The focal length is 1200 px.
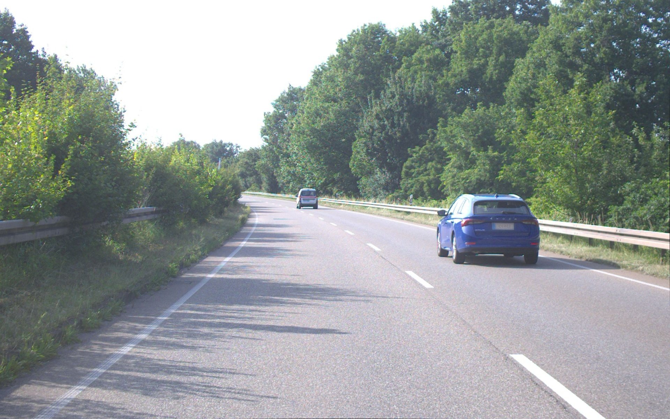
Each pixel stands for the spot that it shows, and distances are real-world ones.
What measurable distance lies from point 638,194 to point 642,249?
54.6 ft

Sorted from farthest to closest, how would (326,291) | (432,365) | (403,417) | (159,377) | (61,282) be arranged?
1. (326,291)
2. (61,282)
3. (432,365)
4. (159,377)
5. (403,417)

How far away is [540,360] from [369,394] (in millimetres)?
2520

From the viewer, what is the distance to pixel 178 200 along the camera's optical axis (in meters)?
30.6

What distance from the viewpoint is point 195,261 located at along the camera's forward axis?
23.6 metres

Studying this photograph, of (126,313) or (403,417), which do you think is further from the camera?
(126,313)

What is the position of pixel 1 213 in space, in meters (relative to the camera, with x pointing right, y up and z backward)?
(-3.94, -0.10, -14.21)

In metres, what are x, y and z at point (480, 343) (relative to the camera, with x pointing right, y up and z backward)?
(1.47, -1.37, -11.93)

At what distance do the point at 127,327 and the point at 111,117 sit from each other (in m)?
7.30

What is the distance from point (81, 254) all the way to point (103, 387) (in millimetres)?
9464

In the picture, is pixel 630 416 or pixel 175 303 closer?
pixel 630 416

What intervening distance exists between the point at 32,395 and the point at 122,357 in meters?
1.96

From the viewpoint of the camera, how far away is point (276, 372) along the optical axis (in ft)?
32.8

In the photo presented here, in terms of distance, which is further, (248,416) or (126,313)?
(126,313)

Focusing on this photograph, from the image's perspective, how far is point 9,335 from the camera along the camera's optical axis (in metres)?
10.6

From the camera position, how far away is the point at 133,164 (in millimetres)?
20417

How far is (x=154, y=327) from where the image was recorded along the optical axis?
1312 centimetres

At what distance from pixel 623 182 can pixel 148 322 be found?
3194 centimetres

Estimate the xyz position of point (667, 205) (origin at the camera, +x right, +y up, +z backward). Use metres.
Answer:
(9.38, -0.01, -33.53)

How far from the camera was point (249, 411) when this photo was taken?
830 centimetres

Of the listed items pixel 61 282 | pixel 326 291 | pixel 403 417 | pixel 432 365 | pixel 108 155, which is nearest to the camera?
pixel 403 417

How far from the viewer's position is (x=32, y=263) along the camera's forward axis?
50.3 feet

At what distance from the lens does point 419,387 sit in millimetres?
9286
